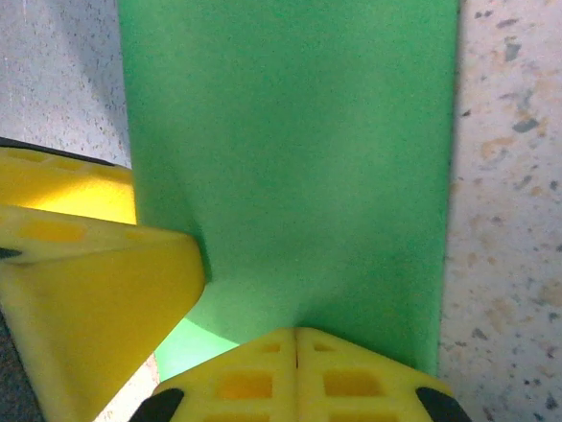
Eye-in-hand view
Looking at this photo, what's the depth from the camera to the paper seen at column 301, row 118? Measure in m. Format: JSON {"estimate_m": 0.082}
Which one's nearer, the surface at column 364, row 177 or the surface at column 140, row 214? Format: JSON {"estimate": "surface at column 364, row 177"}
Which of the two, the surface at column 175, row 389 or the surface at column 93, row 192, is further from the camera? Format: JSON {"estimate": "surface at column 93, row 192"}
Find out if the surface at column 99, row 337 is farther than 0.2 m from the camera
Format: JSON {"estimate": false}
